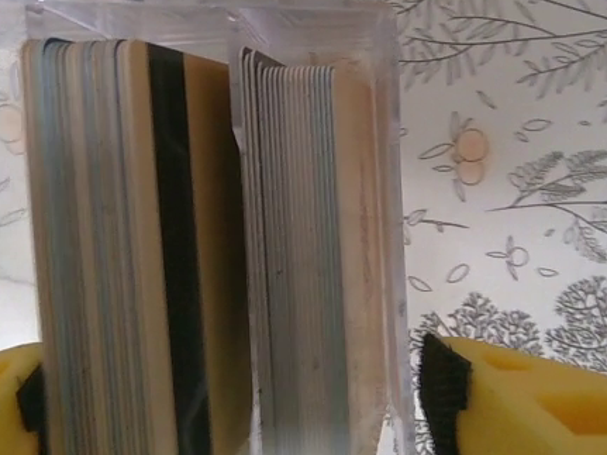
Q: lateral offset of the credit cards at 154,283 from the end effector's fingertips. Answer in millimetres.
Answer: Roughly 13 mm left.
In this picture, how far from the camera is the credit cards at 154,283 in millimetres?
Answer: I'd estimate 77 mm.
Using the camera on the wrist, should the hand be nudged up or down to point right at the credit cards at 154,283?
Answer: Shift up.
